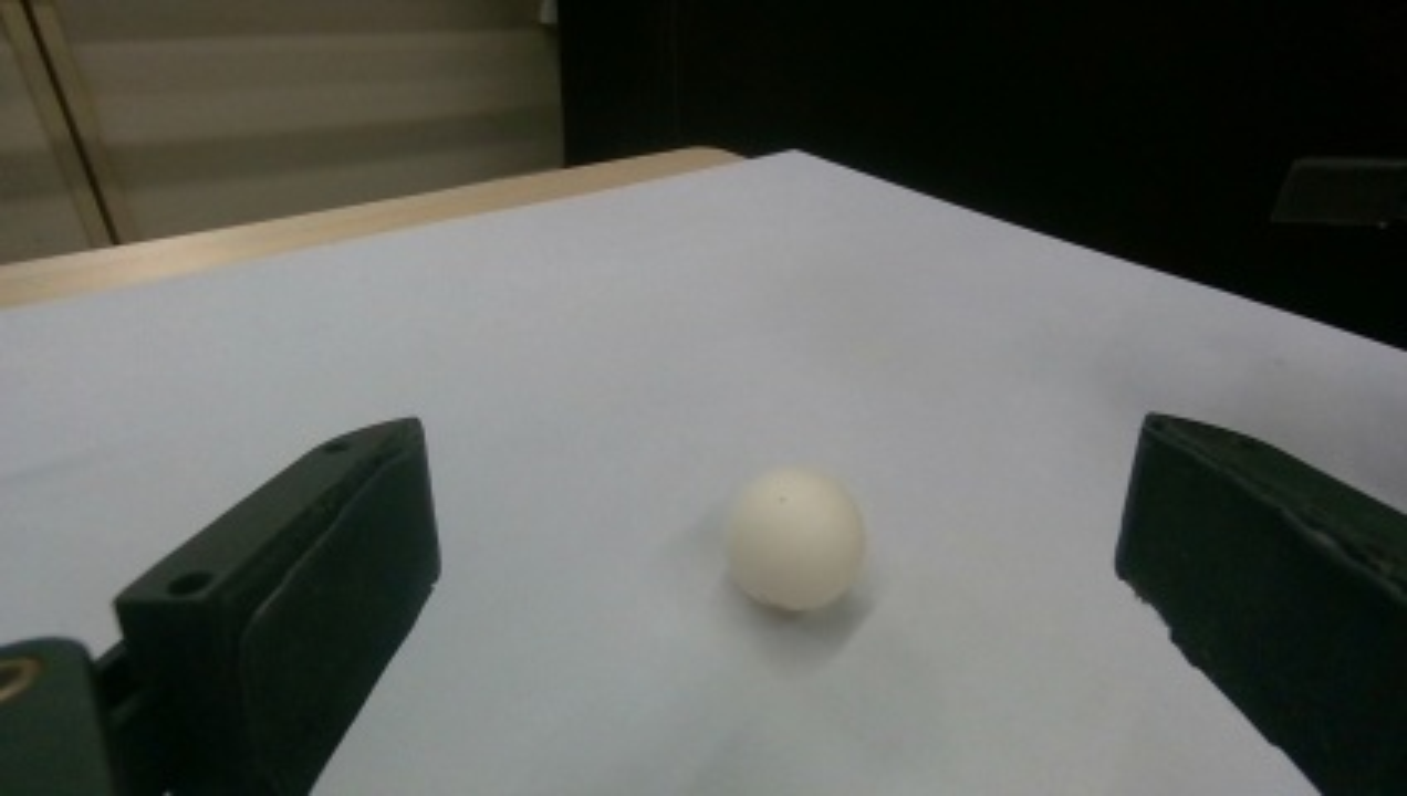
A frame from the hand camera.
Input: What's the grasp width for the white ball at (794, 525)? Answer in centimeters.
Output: 3.7 cm
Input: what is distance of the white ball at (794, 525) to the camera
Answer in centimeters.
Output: 18.9 cm
